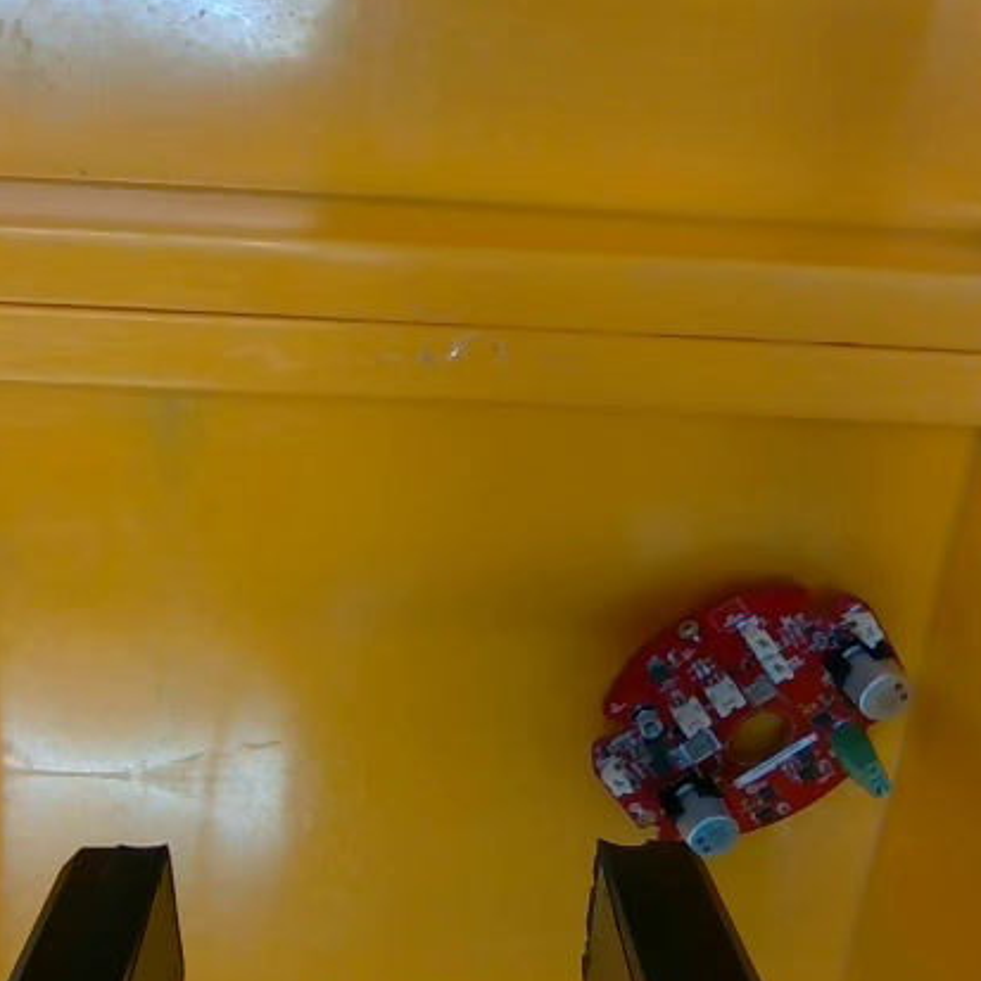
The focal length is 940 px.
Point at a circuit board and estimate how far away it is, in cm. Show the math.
Pixel: (709, 690)
Opposite edges: (604, 783), (884, 643)
Apparent span = sqrt((884 - 604)^2 + (783 - 643)^2) = 313 px
Physical span ≈ 8.7 cm
Distance from the camera = focal length * physical span / apparent span = 940 * 8.7 / 313 = 26.1 cm
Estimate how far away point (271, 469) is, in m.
0.255
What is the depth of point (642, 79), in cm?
22.9
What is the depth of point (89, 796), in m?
0.284
